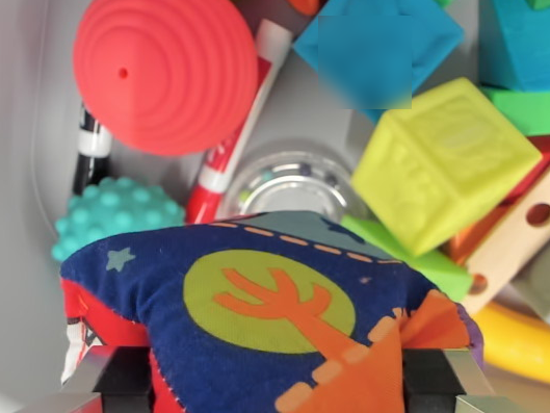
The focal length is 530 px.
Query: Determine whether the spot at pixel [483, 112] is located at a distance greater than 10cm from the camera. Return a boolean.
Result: True
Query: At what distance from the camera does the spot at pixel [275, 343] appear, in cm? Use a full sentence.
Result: From the viewpoint of this photo, the spot at pixel [275, 343] is 9.4cm away.
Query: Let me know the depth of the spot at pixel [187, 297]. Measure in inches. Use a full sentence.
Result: From the lens, the spot at pixel [187, 297] is about 4.0in away.
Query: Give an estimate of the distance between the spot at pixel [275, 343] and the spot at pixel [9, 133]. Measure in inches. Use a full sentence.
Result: Between the spot at pixel [275, 343] and the spot at pixel [9, 133], the distance is 8.7in.
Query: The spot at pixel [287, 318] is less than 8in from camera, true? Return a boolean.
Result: True
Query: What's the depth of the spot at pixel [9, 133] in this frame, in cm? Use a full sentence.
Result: In camera coordinates, the spot at pixel [9, 133] has a depth of 26.5cm.
